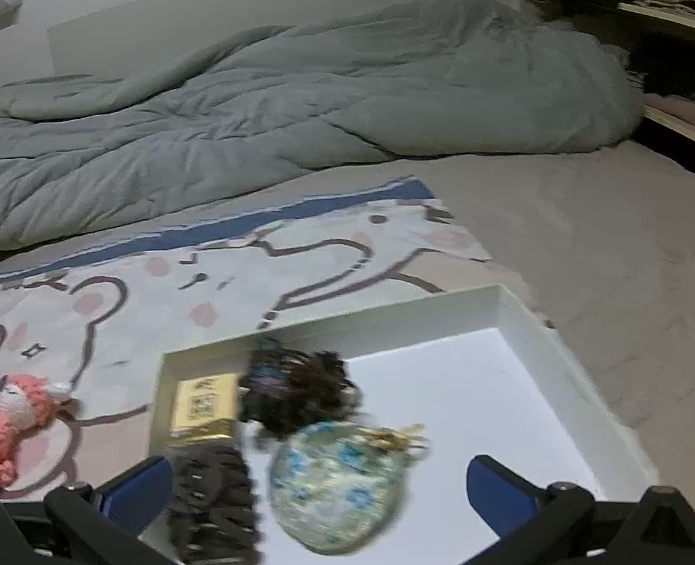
the spot at [234, 231] distance from viewpoint	62.6 centimetres
nearest pick (the spot at [525, 165], the spot at [352, 549])	the spot at [352, 549]
the spot at [298, 37] distance from lens	97.9 centimetres
